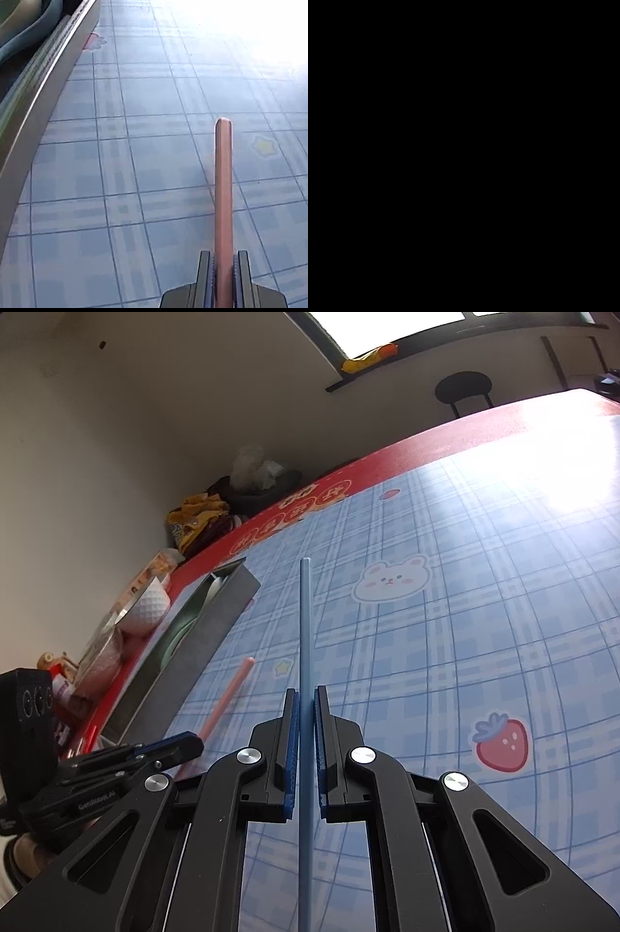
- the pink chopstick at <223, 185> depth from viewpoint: 147 mm.
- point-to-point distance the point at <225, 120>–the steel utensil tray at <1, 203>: 117 mm.
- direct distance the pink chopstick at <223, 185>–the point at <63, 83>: 112 mm.
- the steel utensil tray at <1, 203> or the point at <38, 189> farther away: The point at <38, 189>.
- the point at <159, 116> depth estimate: 195 mm.
